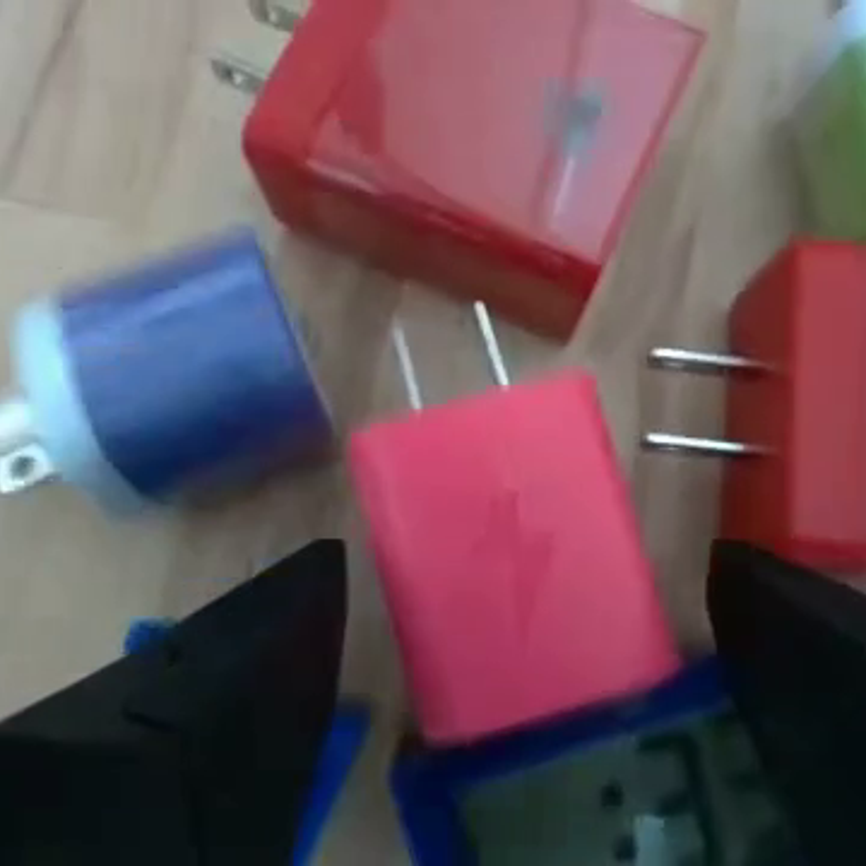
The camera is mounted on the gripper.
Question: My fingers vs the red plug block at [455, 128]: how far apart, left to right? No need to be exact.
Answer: Left: 1 centimetre.

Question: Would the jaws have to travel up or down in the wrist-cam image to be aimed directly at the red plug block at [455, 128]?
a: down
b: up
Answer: b

